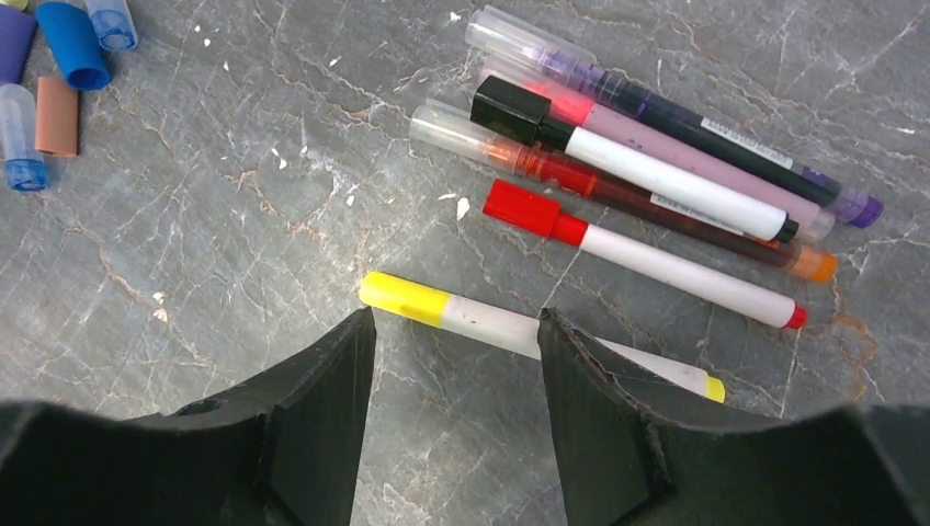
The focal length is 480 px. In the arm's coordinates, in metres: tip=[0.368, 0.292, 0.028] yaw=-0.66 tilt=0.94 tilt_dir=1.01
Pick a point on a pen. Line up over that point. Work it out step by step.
Pen: pixel (524, 208)
Going straight down, the gripper lands at: (462, 315)
Offset right in the picture ≈ 0.021 m
Offset up in the picture ≈ 0.034 m
Picture right, in the arm's axes = (cos(yaw), sin(yaw)) = (cos(-0.66), sin(-0.66)) = (0.790, -0.613)
Picture up, in the arm's axes = (-sin(yaw), cos(yaw)) = (0.613, 0.790)
Move = offset right · picture right + offset up · picture up = 0.021 · (0.790, -0.613) + 0.034 · (0.613, 0.790) = (0.037, 0.014) m
Goal = tip + move = (0.368, 0.292) + (0.037, 0.014) = (0.405, 0.306) m
Length of the move = √(0.037² + 0.014²) = 0.040 m
Lined up already (within 0.02 m)? 0.040 ≥ 0.02, so no
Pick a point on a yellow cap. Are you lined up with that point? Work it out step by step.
Yellow cap: pixel (388, 293)
Going straight down, the gripper lands at: (462, 315)
Offset right in the picture ≈ -0.025 m
Offset up in the picture ≈ 0.007 m
Picture right, in the arm's axes = (cos(yaw), sin(yaw)) = (cos(-0.66), sin(-0.66)) = (0.790, -0.613)
Picture up, in the arm's axes = (-sin(yaw), cos(yaw)) = (0.613, 0.790)
Move = offset right · picture right + offset up · picture up = -0.025 · (0.790, -0.613) + 0.007 · (0.613, 0.790) = (-0.015, 0.021) m
Goal = tip + move = (0.368, 0.292) + (-0.015, 0.021) = (0.353, 0.313) m
Length of the move = √((-0.015)² + 0.021²) = 0.026 m
Lined up (within 0.02 m)? 0.026 ≥ 0.02, so no
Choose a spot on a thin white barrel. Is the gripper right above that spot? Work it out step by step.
Thin white barrel: pixel (730, 207)
Going straight down, the gripper lands at: (462, 315)
Offset right in the picture ≈ 0.082 m
Offset up in the picture ≈ 0.033 m
Picture right, in the arm's axes = (cos(yaw), sin(yaw)) = (cos(-0.66), sin(-0.66)) = (0.790, -0.613)
Picture up, in the arm's axes = (-sin(yaw), cos(yaw)) = (0.613, 0.790)
Move = offset right · picture right + offset up · picture up = 0.082 · (0.790, -0.613) + 0.033 · (0.613, 0.790) = (0.085, -0.024) m
Goal = tip + move = (0.368, 0.292) + (0.085, -0.024) = (0.453, 0.268) m
Length of the move = √(0.085² + (-0.024)²) = 0.088 m
Lined up (within 0.02 m)? 0.088 ≥ 0.02, so no
